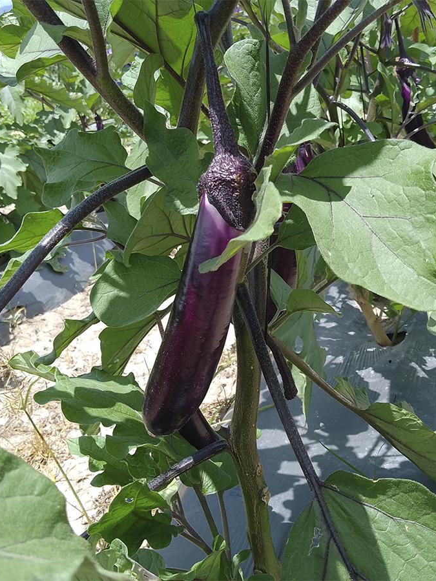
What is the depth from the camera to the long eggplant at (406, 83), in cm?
108.2
